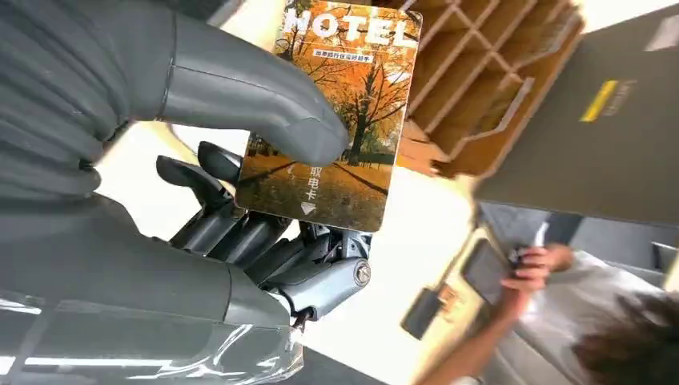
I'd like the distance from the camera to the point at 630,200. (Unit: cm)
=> Roughly 34.2 centimetres.
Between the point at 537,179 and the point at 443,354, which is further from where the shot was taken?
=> The point at 443,354.
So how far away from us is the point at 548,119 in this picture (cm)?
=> Roughly 49.7 centimetres.
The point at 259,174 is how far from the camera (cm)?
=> Roughly 12.7 centimetres.
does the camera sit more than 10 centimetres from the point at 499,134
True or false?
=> True.
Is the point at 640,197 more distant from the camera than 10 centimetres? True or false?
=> True.
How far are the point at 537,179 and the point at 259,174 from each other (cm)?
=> Roughly 42.4 centimetres.
